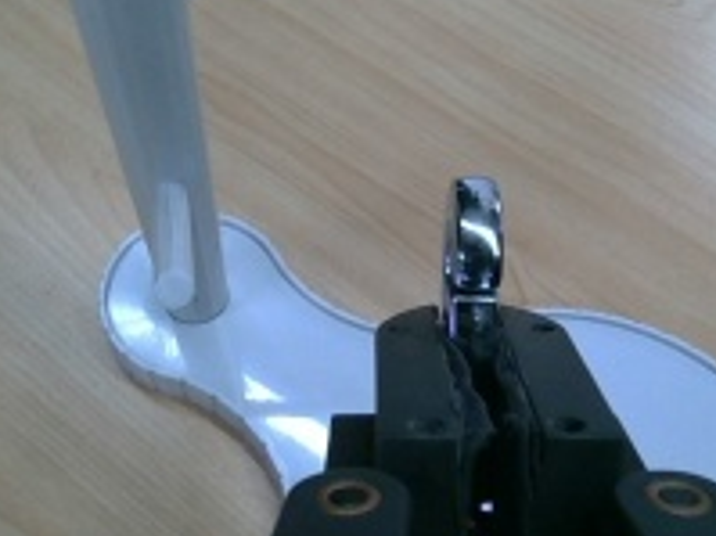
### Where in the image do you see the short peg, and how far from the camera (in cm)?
(174, 246), 20 centimeters

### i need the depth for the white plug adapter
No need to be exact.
I can't answer that: there isn't a white plug adapter in the photo.

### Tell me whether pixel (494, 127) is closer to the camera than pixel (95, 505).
no

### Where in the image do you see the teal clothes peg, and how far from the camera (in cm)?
I can't answer that: there isn't a teal clothes peg in the photo.

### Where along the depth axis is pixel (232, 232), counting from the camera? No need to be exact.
Close to 26 centimeters.

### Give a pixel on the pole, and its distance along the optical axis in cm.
(127, 59), 15 centimeters

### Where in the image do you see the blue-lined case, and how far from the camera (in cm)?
I can't tell, because I don't see any blue-lined case.

